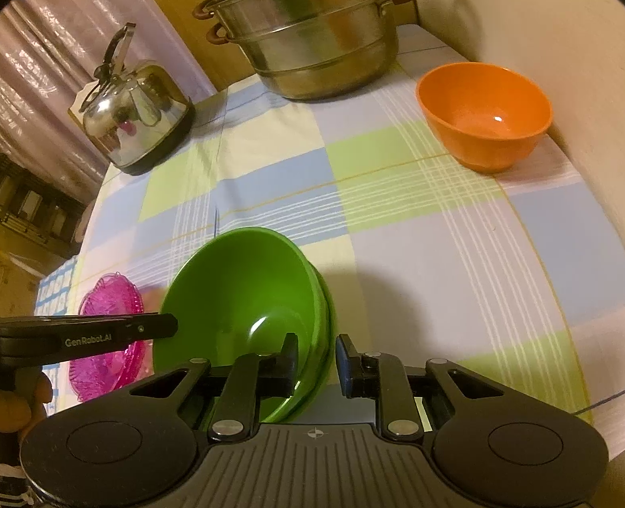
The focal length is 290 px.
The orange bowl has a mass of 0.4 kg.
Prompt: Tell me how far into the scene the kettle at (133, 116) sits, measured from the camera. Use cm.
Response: Estimated at 45.3 cm.

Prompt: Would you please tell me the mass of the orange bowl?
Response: 0.4 kg

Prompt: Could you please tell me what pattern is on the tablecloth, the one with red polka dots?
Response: It's a pastel plaid, not polka dots.

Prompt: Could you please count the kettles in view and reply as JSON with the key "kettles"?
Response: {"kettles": 1}

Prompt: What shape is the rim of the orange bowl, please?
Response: The rim of the orange bowl is round.

